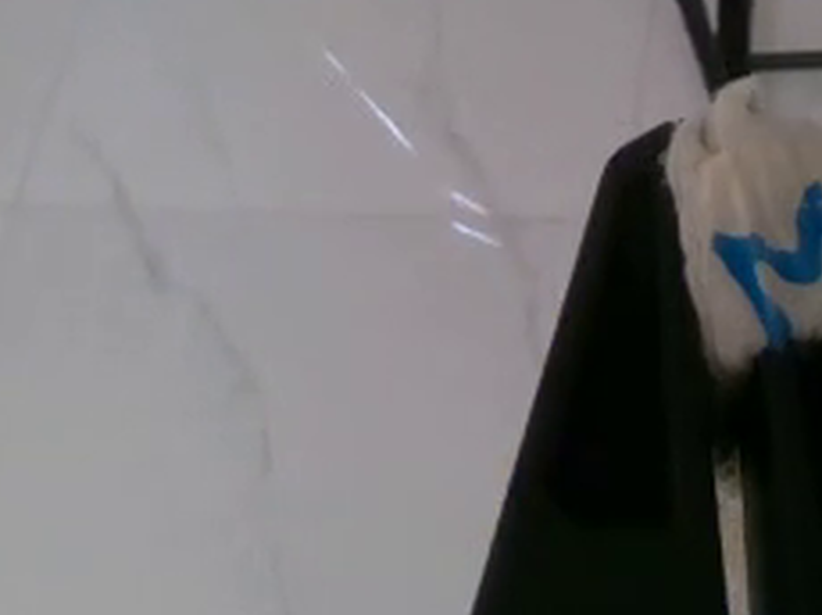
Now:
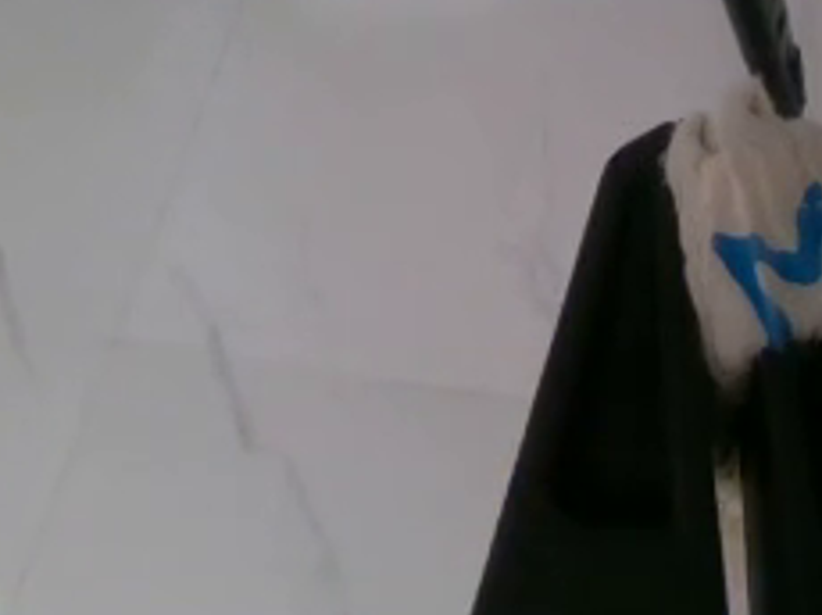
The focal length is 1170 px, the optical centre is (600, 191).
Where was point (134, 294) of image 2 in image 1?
[34, 157]
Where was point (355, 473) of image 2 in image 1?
[268, 296]
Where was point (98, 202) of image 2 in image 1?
out of view
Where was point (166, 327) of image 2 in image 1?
[69, 184]
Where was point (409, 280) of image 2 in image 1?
[308, 117]
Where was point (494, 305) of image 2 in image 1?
[392, 131]
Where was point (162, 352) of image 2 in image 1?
[68, 207]
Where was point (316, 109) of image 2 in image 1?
out of view
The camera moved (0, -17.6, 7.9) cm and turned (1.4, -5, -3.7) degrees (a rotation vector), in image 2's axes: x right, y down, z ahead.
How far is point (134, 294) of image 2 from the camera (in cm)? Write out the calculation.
In image 1: (34, 157)
Lens distortion: small
Without the rotation = (34, 157) rotated by (-1.4, 5, 3.7) degrees = (158, 154)
Disparity in y = 154 − 294 = -140 px
Pixels from centre = 154 − 191 = -37 px
Depth = (focal length × move down − pixels from centre × move ahead) ÷ disparity = (1170 × (-17.6) − (-37) × 7.9) ÷ (-140) = (-20592 − (-292.3)) ÷ (-140) = -20299.7 ÷ (-140) = 145.0 cm
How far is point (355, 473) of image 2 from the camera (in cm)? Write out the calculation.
In image 1: (268, 296)
Lens distortion: small
Without the rotation = (268, 296) rotated by (-1.4, 5, 3.7) degrees = (368, 304)
Disparity in y = 304 − 473 = -169 px
Pixels from centre = 304 − 191 = 113 px
Depth = (focal length × move down − pixels from centre × move ahead) ÷ disparity = (1170 × (-17.6) − 113 × 7.9) ÷ (-169) = (-20592 − 892.7) ÷ (-169) = -21484.7 ÷ (-169) = 127.1 cm
